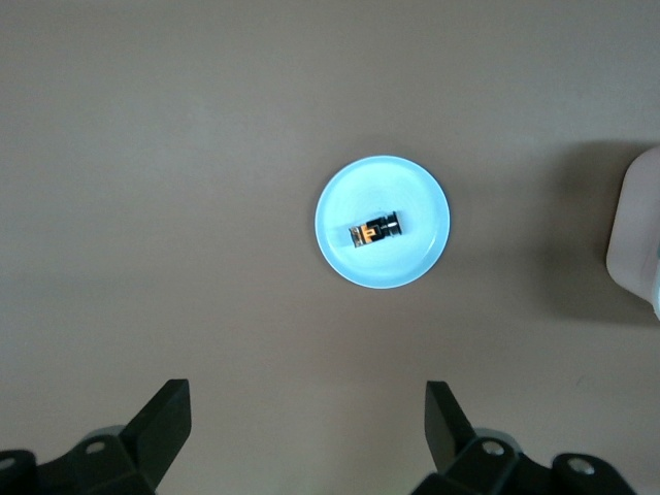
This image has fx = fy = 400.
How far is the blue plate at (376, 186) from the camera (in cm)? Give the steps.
True size ≈ 18.5 cm
Opposite edges: (316, 222), (449, 222)
Size in the image = 449 - 316 = 133 px
Distance = focal length · true size / size in the image = 400 · 18.5 / 133 = 55.6 cm
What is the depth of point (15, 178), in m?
0.589
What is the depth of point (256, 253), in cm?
59.5
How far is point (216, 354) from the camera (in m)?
0.633
